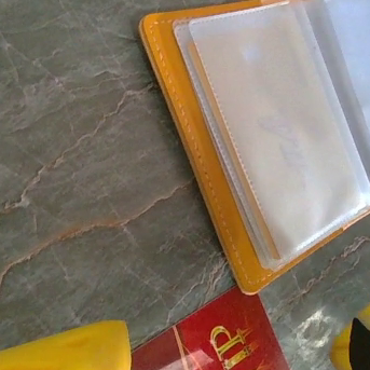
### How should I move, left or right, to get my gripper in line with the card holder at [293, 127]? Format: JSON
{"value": "right"}

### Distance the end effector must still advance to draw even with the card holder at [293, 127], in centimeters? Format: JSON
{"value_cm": 9.4}

